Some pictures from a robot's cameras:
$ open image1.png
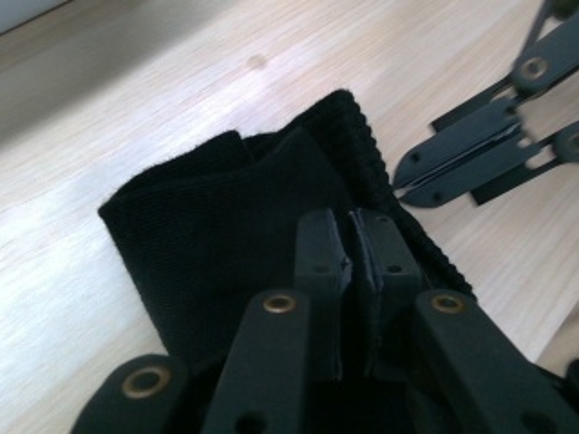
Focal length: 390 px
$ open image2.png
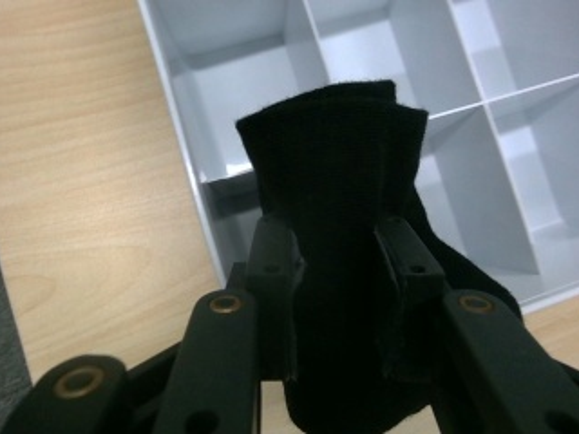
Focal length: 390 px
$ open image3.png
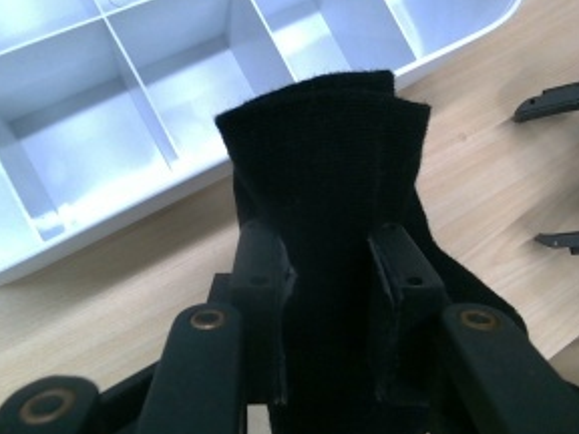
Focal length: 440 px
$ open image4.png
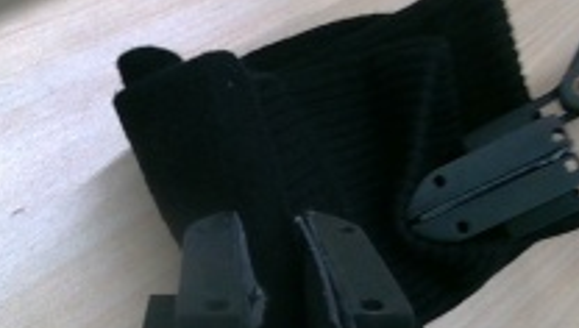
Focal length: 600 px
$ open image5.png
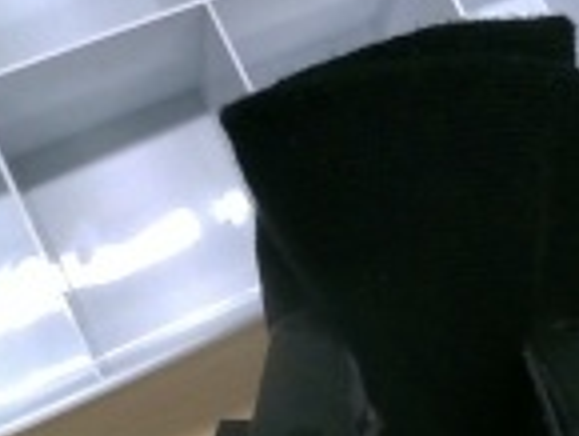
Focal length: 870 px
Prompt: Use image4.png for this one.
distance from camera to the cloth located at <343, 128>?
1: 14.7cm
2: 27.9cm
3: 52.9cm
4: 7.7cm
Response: 1

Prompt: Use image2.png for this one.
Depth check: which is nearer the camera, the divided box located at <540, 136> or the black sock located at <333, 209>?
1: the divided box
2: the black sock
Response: 2

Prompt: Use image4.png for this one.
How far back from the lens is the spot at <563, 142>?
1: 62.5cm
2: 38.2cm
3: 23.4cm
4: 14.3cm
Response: 4

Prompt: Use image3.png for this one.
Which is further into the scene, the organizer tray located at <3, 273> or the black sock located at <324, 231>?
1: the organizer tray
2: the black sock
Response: 1

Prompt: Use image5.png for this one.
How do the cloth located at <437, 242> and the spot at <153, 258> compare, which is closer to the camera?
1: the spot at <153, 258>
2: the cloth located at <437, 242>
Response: 2

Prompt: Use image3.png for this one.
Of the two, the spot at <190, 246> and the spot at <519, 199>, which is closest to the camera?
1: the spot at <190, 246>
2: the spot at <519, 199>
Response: 1

